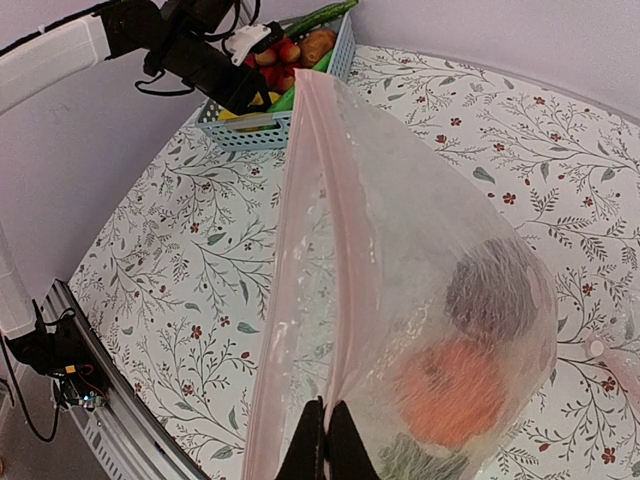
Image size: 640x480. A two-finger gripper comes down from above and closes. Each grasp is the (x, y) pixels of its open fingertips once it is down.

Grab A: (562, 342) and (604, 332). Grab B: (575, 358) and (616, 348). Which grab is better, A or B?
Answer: B

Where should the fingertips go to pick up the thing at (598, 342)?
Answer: [[588, 332], [602, 363]]

